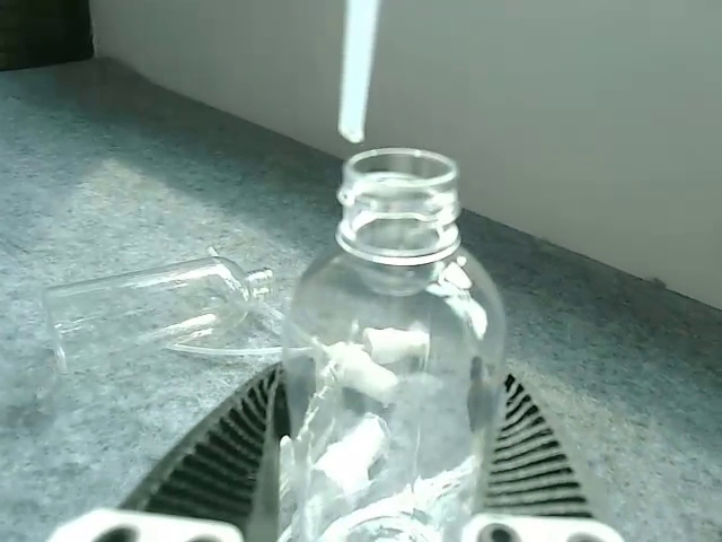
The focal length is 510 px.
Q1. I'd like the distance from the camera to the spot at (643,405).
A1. 11.6 inches.

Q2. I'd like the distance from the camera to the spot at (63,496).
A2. 7.7 inches.

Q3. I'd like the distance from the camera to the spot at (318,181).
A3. 18.5 inches.

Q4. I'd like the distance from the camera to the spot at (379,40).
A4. 17.7 inches.

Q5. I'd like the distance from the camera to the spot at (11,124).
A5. 18.2 inches.

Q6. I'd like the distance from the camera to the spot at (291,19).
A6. 19.1 inches.

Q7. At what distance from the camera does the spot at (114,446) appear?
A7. 8.6 inches.

